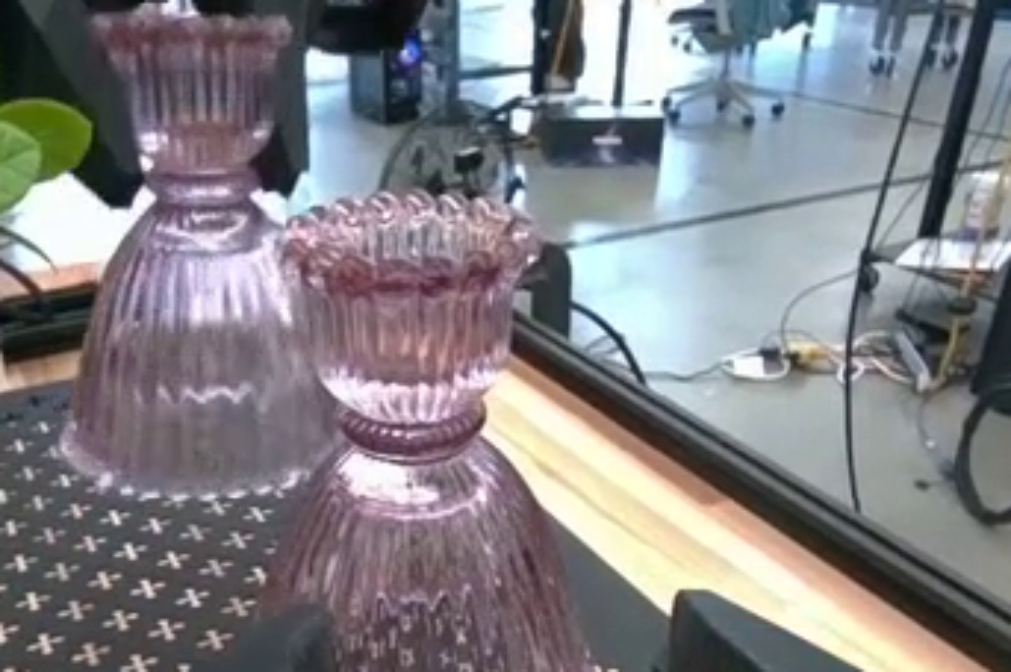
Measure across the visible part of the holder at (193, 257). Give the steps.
Actual span ≈ 9.3 cm
Opposite edges: (192, 492), (232, 17)
Span in pixels = √((232 − 192)² + (492 − 17)²) = 477 px
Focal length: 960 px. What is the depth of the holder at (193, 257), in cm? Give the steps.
Distance = focal length × actual span / span in pixels = 960 × 9.3 / 477 = 18.7 cm
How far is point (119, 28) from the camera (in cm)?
17.3
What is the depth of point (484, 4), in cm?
481.8
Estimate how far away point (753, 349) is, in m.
2.621
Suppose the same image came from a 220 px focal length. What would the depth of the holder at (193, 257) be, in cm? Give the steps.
Distance = focal length × actual span / span in pixels = 220 × 9.3 / 477 = 4.3 cm
